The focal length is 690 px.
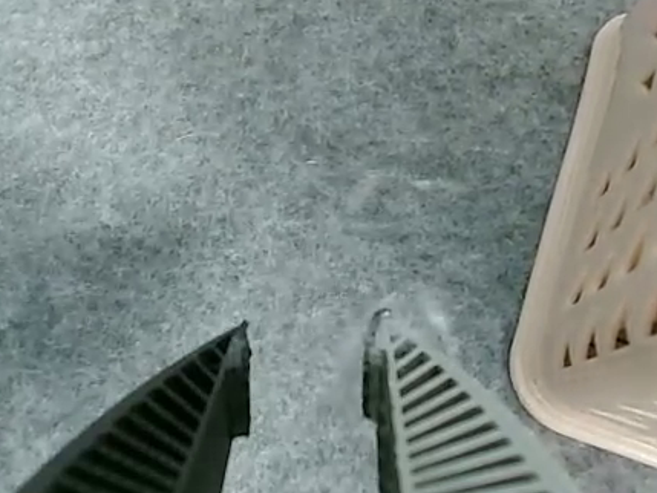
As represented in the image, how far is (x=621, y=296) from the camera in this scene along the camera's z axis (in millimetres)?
149

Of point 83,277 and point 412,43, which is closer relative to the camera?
point 83,277

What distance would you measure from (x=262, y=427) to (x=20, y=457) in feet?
0.222

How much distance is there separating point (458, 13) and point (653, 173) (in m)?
0.106

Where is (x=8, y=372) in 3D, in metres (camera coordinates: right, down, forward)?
(-0.092, 0.036, 0.195)

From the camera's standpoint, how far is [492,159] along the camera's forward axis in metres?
0.221

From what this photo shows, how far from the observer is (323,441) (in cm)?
19.3

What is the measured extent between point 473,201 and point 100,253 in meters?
0.116

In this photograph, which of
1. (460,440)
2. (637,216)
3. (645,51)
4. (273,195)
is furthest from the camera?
(273,195)

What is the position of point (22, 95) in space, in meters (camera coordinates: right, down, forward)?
(-0.100, -0.049, 0.221)

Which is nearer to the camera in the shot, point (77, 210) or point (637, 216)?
point (637, 216)

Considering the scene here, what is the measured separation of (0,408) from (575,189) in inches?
7.03

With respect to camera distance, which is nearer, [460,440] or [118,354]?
[460,440]

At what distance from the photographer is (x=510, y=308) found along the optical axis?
207 mm

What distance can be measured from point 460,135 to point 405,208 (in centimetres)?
3.1

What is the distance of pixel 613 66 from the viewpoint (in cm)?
22.2

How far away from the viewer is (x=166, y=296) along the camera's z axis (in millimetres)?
203

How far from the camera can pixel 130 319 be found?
0.201 m

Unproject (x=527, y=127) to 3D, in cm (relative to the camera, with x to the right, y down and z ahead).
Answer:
(6.3, -3.8, 22.5)

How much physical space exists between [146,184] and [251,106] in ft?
0.140

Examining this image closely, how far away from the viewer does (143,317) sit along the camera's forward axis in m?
0.201

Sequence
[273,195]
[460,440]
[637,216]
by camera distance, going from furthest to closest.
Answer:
[273,195] → [637,216] → [460,440]

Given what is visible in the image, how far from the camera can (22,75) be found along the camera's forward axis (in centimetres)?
22.3
